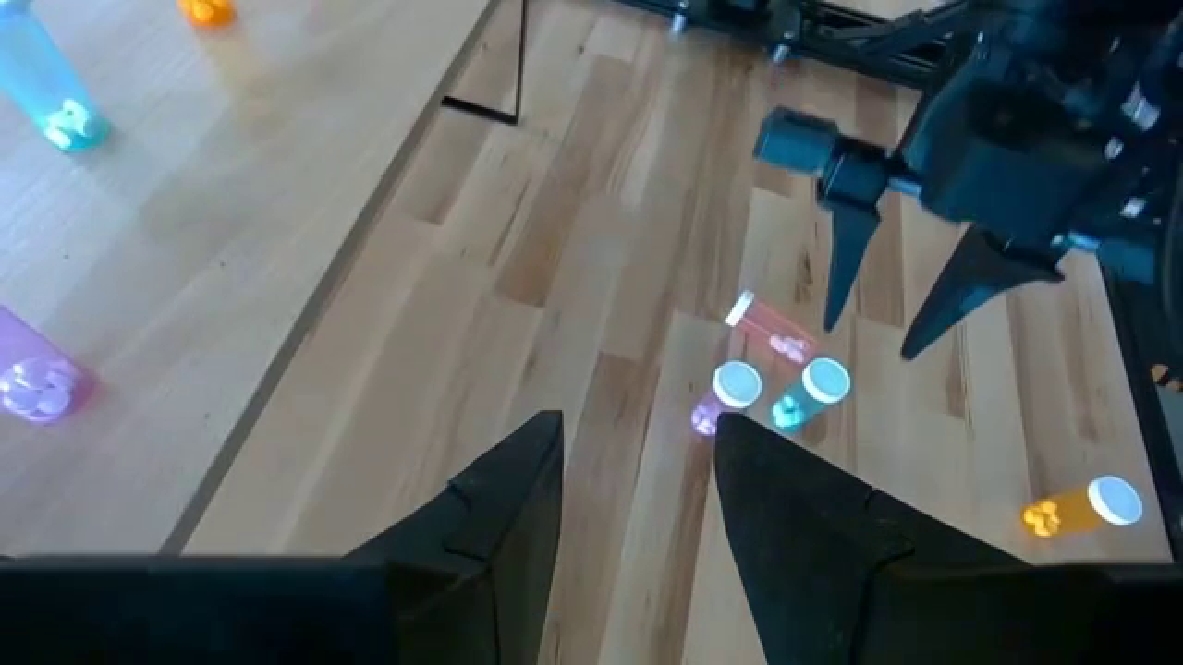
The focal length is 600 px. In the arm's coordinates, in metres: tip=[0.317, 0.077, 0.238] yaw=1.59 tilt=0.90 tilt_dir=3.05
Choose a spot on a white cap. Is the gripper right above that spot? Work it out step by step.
White cap: pixel (1115, 499)
Where the gripper would land: (552, 612)
Gap right in the picture ≈ 0.320 m
Gap up in the picture ≈ 0.059 m
Picture right, in the arm's axes = (cos(yaw), sin(yaw)) = (cos(1.59), sin(1.59)) = (-0.019, 1.000)
Picture up, in the arm's axes = (-sin(yaw), cos(yaw)) = (-1.000, -0.019)
Move = gap right · picture right + gap up · picture up = 0.320 · (-0.019, 1.000) + 0.059 · (-1.000, -0.019) = (-0.065, 0.319) m
Target = tip + move = (0.317, 0.077) + (-0.065, 0.319) = (0.252, 0.396) m
Length of the move = √((-0.065)² + 0.319²) = 0.326 m
Lined up (within 0.02 m)? 0.326 ≥ 0.02, so no
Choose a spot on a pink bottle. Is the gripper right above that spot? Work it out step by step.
Pink bottle: pixel (47, 385)
Where the gripper would land: (552, 612)
Gap right in the picture ≈ -0.173 m
Gap up in the picture ≈ 0.043 m
Picture right, in the arm's axes = (cos(yaw), sin(yaw)) = (cos(1.59), sin(1.59)) = (-0.019, 1.000)
Picture up, in the arm's axes = (-sin(yaw), cos(yaw)) = (-1.000, -0.019)
Move = gap right · picture right + gap up · picture up = -0.173 · (-0.019, 1.000) + 0.043 · (-1.000, -0.019) = (-0.040, -0.174) m
Target = tip + move = (0.317, 0.077) + (-0.040, -0.174) = (0.277, -0.097) m
Length of the move = √((-0.040)² + (-0.174)²) = 0.179 m
Lined up (within 0.02 m)? 0.179 ≥ 0.02, so no
